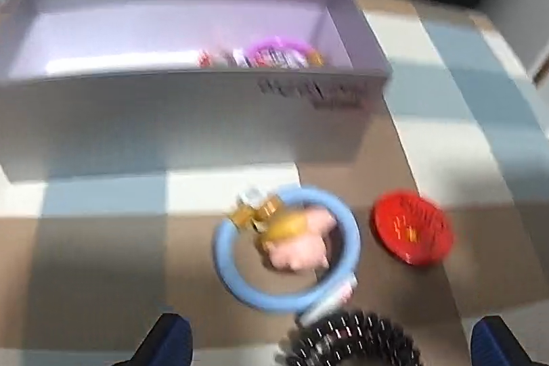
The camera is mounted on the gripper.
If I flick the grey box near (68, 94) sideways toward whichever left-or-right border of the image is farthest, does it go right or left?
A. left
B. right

B

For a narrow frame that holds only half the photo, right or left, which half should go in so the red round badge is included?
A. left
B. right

B

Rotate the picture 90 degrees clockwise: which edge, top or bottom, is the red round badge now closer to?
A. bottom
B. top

A

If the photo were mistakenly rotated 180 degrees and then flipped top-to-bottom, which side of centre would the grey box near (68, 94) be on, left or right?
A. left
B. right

B

